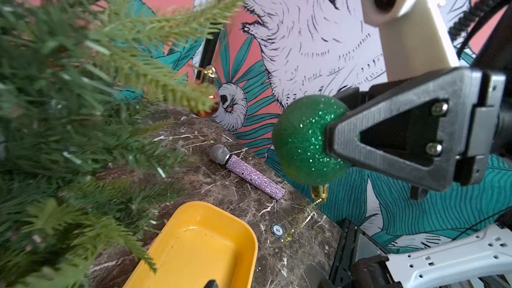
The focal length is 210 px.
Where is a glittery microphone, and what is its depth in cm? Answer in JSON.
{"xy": [221, 156], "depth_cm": 58.0}
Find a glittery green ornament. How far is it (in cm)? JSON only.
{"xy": [309, 166], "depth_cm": 11.9}
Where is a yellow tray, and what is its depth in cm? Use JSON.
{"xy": [205, 246], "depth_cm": 40.6}
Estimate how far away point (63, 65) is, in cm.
8.5
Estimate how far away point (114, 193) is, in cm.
17.4
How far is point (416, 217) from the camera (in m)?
0.61
